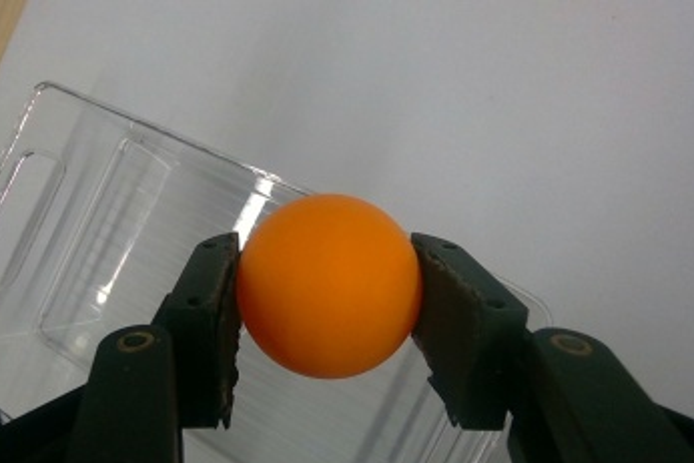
To grasp the orange ball, the gripper must open about 35 mm.
